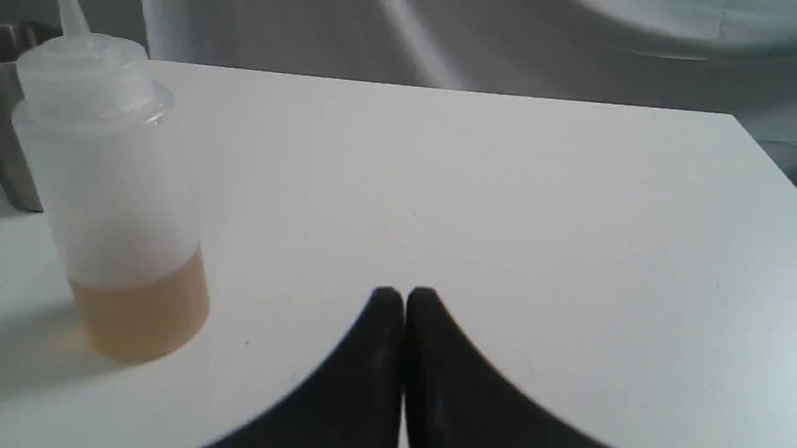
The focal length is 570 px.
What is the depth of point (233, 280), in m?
0.39
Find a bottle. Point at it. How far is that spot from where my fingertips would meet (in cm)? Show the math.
Where the fingertips would meet: at (404, 330), depth: about 12.1 cm
Bottle: at (119, 205), depth: about 27.2 cm
Ahead = object depth - fingertip depth = 27.2 - 12.1 = 15.1 cm
Right of the fingertips: about -13.6 cm
Down from the fingertips: about -2.3 cm
Straight-line distance = sqrt(ahead^2 + right^2 + down^2) = sqrt(15.1^2 + (-13.6)^2 + (-2.3)^2) = 20.5 cm
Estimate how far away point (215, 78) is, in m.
0.67
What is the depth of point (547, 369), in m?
0.34
